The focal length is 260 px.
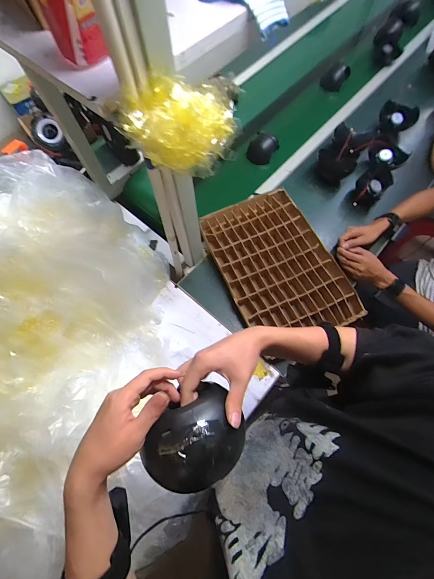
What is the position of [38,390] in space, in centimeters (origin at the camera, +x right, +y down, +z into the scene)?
(-35.2, 19.9, 52.0)

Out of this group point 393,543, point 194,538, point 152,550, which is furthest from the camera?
point 152,550

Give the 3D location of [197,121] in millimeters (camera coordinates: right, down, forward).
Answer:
(-22, -188, 297)

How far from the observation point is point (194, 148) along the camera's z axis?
315 millimetres

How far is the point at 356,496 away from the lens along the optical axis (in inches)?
9.07

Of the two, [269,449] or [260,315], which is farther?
[260,315]

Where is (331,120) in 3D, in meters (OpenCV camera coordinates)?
(0.434, -0.638, 1.000)

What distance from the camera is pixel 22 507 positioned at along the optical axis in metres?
0.513

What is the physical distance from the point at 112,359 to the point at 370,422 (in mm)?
559

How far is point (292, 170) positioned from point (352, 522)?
94.7cm

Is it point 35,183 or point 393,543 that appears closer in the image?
point 393,543

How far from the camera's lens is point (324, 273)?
2.432 feet

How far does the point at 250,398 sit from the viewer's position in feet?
2.163

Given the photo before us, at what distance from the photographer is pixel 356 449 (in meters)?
0.259

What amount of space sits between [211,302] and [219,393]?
0.481 m

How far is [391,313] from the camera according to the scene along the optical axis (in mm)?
775

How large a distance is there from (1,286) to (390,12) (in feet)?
6.817

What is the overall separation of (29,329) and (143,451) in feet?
1.580

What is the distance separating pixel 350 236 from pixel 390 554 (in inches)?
29.02

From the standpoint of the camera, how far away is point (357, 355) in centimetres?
38.6

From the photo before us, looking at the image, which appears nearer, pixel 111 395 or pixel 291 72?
pixel 111 395

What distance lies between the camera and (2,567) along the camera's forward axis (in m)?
0.462

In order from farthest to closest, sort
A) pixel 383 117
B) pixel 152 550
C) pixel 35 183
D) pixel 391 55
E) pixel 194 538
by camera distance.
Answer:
1. pixel 391 55
2. pixel 383 117
3. pixel 35 183
4. pixel 152 550
5. pixel 194 538
